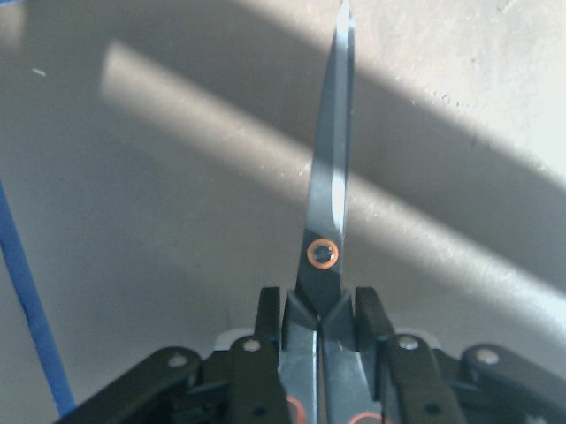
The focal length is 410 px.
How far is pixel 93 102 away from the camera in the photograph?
15.8cm

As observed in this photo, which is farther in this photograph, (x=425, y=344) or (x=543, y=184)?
(x=543, y=184)

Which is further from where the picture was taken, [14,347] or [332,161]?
[14,347]

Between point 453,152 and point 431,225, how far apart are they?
1.14 inches

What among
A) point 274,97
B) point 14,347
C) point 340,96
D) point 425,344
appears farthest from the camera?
point 14,347

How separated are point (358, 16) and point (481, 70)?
4.8 cm

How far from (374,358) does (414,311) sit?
0.05 m

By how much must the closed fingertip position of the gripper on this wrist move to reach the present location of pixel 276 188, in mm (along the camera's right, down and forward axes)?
(-17, -47, 2)

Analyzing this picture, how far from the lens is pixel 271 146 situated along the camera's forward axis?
0.517ft

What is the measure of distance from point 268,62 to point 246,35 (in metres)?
0.01

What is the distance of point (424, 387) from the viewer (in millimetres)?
86

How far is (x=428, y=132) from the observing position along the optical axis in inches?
6.02

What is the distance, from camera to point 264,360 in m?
0.10

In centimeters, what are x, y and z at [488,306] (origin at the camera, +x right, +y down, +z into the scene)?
(8.0, 3.9, 16.6)

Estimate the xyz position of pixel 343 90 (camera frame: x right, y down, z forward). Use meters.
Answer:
(0.017, -0.039, 0.133)

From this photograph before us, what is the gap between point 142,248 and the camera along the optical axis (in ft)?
0.56

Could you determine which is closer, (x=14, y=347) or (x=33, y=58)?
(x=33, y=58)

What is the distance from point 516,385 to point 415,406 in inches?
1.19

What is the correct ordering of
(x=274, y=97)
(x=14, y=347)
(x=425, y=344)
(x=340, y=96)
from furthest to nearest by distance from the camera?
(x=14, y=347) > (x=274, y=97) > (x=340, y=96) > (x=425, y=344)

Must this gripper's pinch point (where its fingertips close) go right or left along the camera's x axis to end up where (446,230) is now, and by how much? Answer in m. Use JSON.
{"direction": "right", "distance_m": 0.049}

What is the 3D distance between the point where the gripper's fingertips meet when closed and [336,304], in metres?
0.02

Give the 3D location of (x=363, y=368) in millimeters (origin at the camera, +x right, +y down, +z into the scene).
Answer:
(24, 53, 138)

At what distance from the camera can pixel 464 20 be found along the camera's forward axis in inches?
5.66

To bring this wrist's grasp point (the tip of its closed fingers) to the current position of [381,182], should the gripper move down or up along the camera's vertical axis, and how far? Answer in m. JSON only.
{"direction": "up", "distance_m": 0.049}

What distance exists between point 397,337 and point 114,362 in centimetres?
13.1

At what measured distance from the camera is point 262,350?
11.2cm

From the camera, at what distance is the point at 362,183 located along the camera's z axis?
6.24 inches
